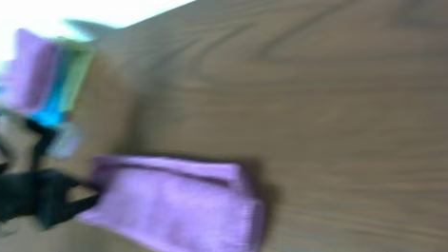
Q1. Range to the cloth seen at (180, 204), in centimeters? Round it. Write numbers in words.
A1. Thirty-five centimetres

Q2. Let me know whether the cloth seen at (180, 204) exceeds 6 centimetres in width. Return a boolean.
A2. True

